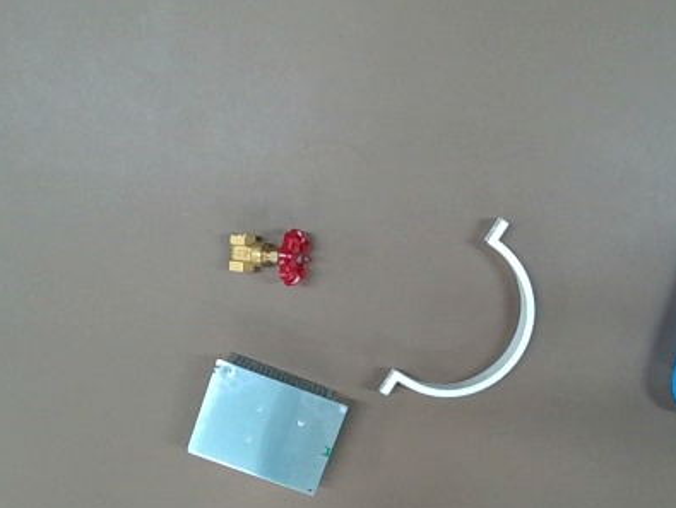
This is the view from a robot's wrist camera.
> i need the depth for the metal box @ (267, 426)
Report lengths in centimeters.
61.7 cm.
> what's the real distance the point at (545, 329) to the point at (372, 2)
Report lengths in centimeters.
34.4 cm.
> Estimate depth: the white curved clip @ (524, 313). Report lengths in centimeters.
61.6 cm.
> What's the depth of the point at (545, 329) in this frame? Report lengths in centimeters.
63.5 cm.
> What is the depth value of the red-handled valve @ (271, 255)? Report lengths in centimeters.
61.6 cm.
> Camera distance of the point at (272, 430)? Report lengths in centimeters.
61.7 cm.
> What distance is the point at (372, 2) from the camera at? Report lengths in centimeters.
61.8 cm.
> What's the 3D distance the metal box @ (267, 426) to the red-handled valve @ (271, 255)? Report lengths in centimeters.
16.1 cm.
